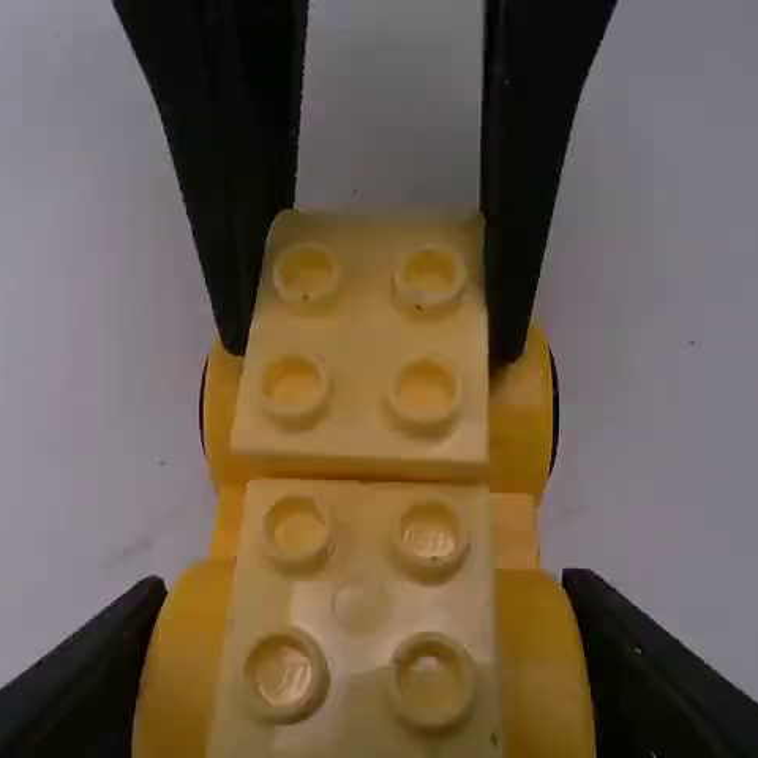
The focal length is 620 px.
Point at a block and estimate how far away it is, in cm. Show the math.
Position in the image: (359, 654)
Opposite edges: (228, 619), (493, 619)
Apparent span = 493 - 228 = 265 px
Real span ≈ 3.1 cm
Depth = focal length · real span / apparent span = 620 · 3.1 / 265 = 7.3 cm
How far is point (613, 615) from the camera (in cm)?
7.4
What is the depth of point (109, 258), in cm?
15.6
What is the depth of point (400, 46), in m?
0.199
